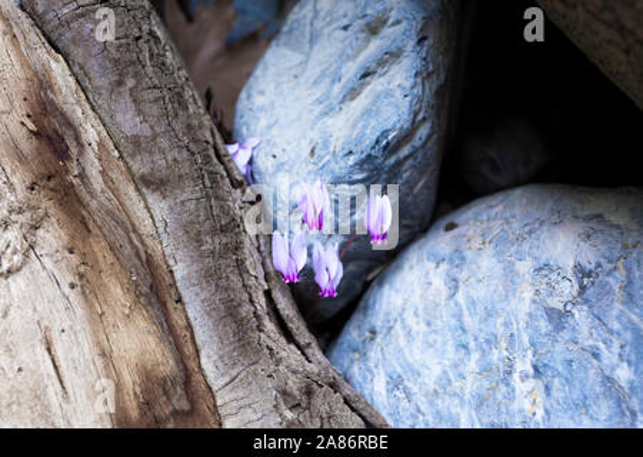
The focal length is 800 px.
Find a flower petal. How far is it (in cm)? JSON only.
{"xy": [280, 253], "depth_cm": 30.2}
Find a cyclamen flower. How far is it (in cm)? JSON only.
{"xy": [327, 269], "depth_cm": 31.2}
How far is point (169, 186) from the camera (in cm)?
28.5
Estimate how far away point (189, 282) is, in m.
0.276
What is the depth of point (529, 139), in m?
0.359
